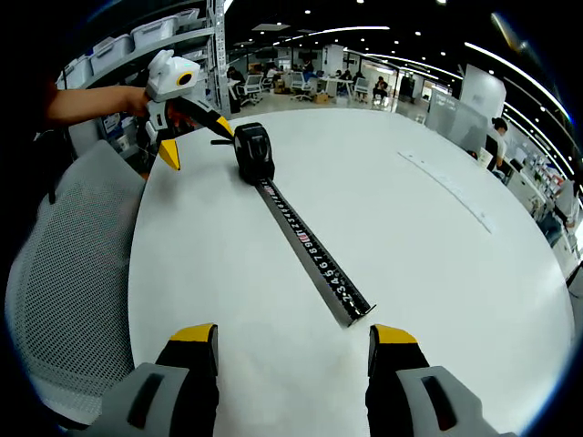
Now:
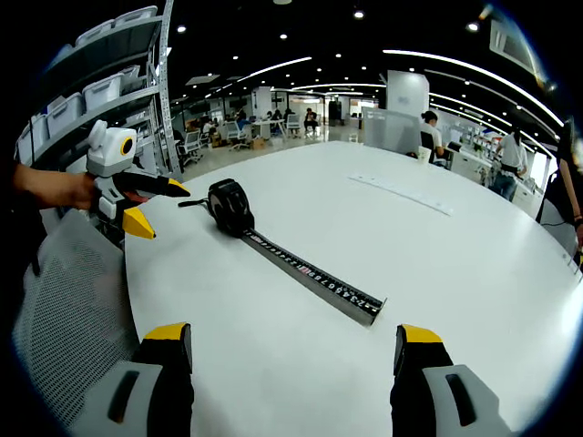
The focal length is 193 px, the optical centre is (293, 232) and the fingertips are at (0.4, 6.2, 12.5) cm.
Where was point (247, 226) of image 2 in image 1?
[265, 175]
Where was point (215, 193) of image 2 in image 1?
[238, 135]
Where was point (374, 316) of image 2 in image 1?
[354, 319]
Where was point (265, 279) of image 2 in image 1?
[264, 236]
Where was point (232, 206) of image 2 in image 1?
[251, 151]
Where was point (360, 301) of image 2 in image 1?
[346, 295]
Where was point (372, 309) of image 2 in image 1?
[355, 310]
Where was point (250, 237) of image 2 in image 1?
[264, 186]
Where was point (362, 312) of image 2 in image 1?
[342, 309]
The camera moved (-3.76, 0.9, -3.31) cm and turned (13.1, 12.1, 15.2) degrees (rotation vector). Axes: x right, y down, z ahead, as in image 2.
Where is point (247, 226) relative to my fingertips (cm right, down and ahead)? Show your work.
In image 1: (265, 175)
Lens distortion: small
Without the rotation = (265, 175) rotated by (-13.1, -12.1, -15.2) degrees = (215, 233)
Parallax in x = 215 − 247 = -32 px
Pixels from centre = 215 − 293 = -78 px
Depth = (focal length × move right − pixels from centre × move ahead) / parallax = (193 × (-3.76) − (-78) × (-3.31)) / (-32) = (-725.68 − 258.18) / (-32) = -983.86 / (-32) = 30.7 cm
Right of the camera ≈ -7.6 cm
Down from the camera ≈ -1.1 cm
From the fingertips = (right, down, depth) − fingertips = (-7.6, -1.1, 30.7) − (0.4, 6.2, 12.5) = (-8.0, -7.3, 18.2) cm
Between the fingers? no
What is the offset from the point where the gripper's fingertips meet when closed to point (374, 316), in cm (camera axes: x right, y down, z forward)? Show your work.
In image 1: (354, 319)
Lens distortion: too large to triangulate
Depth by eye ≈ 16.6 cm
Right of the camera ≈ 8.0 cm
Down from the camera ≈ 8.3 cm
From the fingertips = (right, down, depth) − fingertips = (8.0, 8.3, 16.6) − (0.4, 6.2, 12.5) = (7.6, 2.1, 4.1) cm
Between the fingers? no
